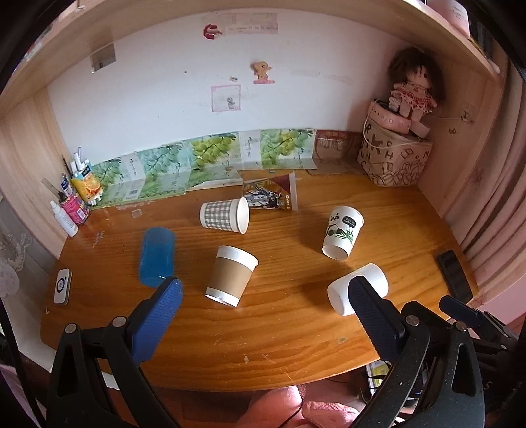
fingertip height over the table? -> 20.7 centimeters
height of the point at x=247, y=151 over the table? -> 4.0 centimeters
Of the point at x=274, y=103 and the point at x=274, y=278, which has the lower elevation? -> the point at x=274, y=278
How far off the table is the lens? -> 32.9 centimeters
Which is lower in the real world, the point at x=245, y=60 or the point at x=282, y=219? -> the point at x=282, y=219
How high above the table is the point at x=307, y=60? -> 29.7 centimeters
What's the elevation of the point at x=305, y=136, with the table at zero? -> 7.9 centimeters
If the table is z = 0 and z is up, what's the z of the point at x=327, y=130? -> 9.8 centimeters
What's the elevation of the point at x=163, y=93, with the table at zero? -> 24.4 centimeters
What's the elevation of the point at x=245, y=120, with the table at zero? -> 13.5 centimeters
